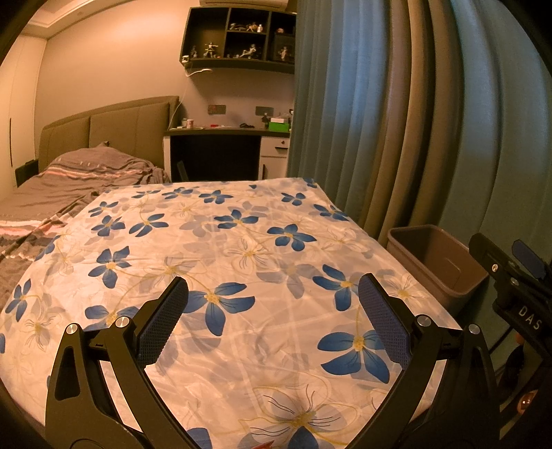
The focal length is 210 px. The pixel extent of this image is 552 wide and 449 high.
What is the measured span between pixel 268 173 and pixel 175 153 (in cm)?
75.9

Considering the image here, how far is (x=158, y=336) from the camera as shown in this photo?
0.066m

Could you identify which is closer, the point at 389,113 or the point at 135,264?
the point at 135,264

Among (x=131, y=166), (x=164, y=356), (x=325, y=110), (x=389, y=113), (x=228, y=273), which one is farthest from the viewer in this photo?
(x=131, y=166)

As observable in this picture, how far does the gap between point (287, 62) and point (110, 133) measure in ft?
5.683

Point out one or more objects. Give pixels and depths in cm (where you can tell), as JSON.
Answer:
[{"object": "bed", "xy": [86, 173]}, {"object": "bin", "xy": [435, 263], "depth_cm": 46.2}, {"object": "flowered cloth", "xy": [242, 242], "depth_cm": 40.7}, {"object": "desk", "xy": [221, 138], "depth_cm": 157.0}]

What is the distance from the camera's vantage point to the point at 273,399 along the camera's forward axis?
15.0cm

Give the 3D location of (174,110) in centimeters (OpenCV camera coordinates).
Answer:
(-87.8, -97.0, 153.6)

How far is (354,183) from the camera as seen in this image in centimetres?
72.6

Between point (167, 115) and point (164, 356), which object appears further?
point (167, 115)

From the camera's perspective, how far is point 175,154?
147.1 cm

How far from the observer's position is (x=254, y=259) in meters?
0.360

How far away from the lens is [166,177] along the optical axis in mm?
1404

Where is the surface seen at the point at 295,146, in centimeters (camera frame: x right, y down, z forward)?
(14.9, -49.9, 138.0)

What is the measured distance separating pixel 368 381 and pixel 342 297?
14.2 cm

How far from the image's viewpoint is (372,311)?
0.294ft

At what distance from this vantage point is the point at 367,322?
246 mm

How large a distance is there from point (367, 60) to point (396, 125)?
1.001ft
